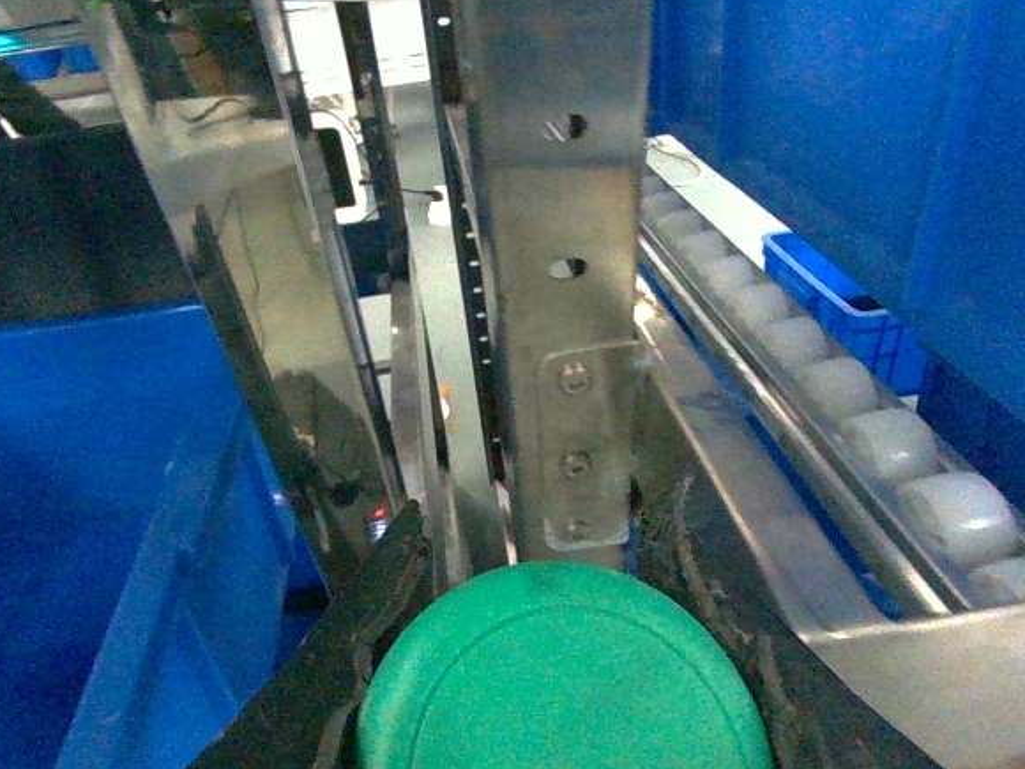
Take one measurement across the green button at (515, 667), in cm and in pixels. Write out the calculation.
Physical span: about 3.4 cm
Edge pixels: (379, 667), (734, 667)
Apparent span = 734 - 379 = 355 px
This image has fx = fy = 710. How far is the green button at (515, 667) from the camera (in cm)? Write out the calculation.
Depth = focal length * physical span / apparent span = 710 * 3.4 / 355 = 6.8 cm
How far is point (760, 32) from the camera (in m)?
0.365
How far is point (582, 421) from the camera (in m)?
0.268
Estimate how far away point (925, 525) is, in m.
0.242
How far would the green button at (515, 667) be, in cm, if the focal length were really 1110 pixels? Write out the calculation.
Depth = focal length * physical span / apparent span = 1110 * 3.4 / 355 = 10.6 cm
